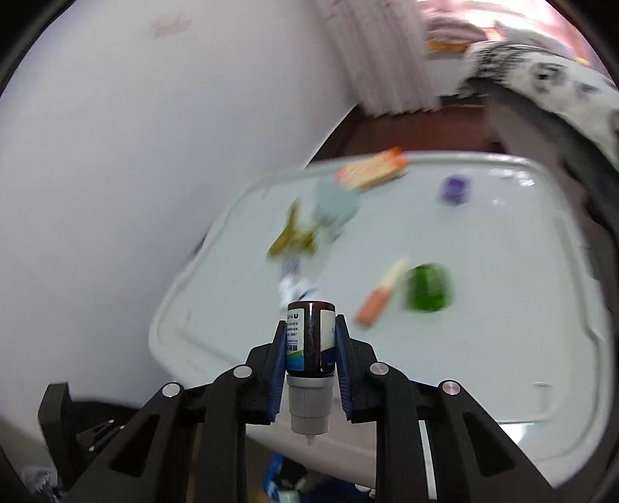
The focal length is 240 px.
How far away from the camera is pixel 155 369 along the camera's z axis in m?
0.564

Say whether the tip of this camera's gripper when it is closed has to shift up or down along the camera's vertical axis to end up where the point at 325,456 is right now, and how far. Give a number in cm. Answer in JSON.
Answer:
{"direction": "down", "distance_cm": 12.3}

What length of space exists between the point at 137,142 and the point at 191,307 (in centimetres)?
50.4

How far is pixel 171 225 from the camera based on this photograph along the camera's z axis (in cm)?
60.3

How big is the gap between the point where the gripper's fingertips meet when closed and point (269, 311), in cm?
16.3

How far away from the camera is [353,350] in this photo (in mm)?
91

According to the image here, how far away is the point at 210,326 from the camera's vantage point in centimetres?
30.7

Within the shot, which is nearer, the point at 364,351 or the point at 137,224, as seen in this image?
the point at 364,351

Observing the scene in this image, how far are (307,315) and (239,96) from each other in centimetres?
96.4

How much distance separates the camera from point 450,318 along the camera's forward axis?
0.188 meters

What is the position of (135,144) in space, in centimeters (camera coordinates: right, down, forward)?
(-48.0, -33.7, 44.9)

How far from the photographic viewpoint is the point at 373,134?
4.510 ft

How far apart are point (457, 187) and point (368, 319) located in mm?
210

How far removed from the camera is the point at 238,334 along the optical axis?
0.917 ft

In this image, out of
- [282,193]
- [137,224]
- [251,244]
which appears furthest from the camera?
[137,224]

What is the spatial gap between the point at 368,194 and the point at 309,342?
29.6 centimetres

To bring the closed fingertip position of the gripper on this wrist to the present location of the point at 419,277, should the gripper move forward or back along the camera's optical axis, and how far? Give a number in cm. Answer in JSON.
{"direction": "forward", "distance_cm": 8.0}

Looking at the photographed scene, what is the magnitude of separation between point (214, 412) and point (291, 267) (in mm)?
264

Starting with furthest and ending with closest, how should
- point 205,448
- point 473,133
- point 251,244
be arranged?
1. point 473,133
2. point 251,244
3. point 205,448

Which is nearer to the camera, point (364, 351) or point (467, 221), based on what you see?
point (364, 351)

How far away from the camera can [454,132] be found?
106.9 cm

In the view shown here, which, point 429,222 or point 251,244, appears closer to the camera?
point 429,222

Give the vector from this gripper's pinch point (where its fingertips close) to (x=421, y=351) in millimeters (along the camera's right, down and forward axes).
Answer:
(94, 36, 54)

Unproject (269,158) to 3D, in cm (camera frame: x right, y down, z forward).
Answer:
(-17.9, -46.5, 92.5)

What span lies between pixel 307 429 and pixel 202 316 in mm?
285

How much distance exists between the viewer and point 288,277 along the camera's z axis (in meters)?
0.306

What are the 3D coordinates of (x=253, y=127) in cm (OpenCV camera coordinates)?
(-23.3, -56.7, 81.5)
